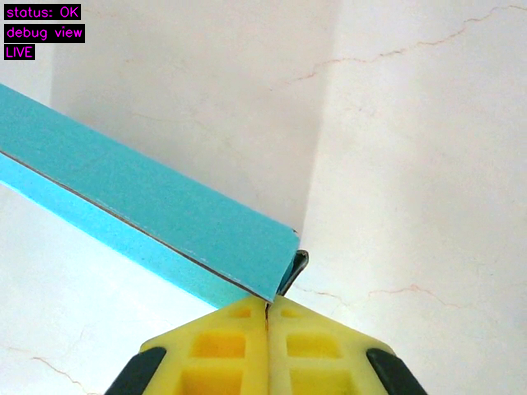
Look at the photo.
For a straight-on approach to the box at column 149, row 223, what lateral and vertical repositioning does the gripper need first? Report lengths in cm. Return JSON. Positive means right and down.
{"right_cm": -3.2, "down_cm": -2.6}
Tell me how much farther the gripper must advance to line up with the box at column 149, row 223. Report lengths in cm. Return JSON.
{"estimate_cm": 0.6}
